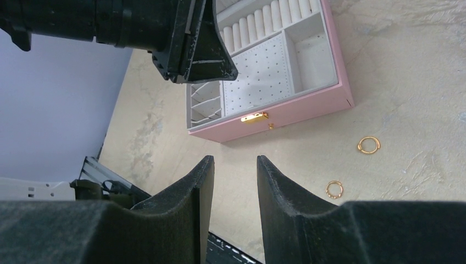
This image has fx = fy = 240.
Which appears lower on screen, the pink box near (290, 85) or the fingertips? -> the fingertips
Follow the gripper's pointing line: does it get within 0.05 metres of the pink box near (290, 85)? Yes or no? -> no
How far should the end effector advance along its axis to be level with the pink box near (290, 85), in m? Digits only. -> 0.146
